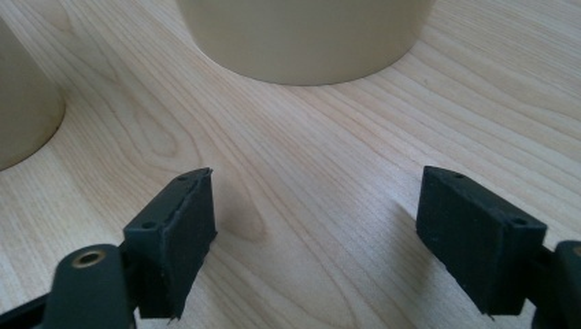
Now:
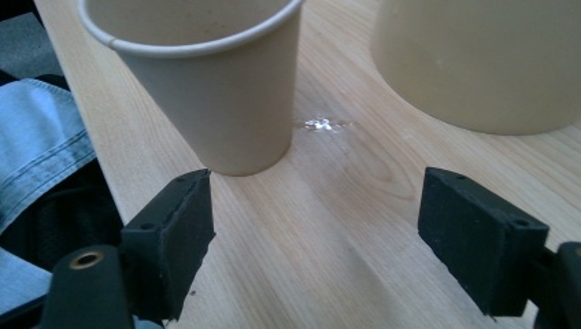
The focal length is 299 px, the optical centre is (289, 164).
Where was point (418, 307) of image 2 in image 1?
hidden
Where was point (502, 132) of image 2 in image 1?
[313, 82]
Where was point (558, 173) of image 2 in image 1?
[369, 120]
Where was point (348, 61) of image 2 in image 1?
[155, 22]
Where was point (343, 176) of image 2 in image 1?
[117, 157]
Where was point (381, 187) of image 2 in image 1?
[162, 164]
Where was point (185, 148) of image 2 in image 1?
out of view
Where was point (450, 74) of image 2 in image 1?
[225, 17]
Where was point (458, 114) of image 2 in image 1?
[258, 66]
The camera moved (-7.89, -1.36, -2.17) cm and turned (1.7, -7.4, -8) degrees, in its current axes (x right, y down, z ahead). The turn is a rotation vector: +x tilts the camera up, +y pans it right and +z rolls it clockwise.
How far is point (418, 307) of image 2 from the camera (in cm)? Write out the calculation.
In image 1: hidden, so can't triangulate
Estimated depth ≈ 11.6 cm
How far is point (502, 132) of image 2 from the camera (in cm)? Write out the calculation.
In image 1: (313, 82)
Lens distortion: small
With the camera's turn undone = (313, 82) rotated by (-1.7, 7.4, 8) degrees = (363, 97)
Shift in x = 363 − 502 = -139 px
Pixels from centre = 363 − 289 = 74 px
Depth = (focal length × move right − pixels from centre × move ahead) ÷ shift = (299 × (-7.89) − 74 × (-2.17)) ÷ (-139) = (-2359.11 − (-160.58)) ÷ (-139) = -2198.53 ÷ (-139) = 15.8 cm
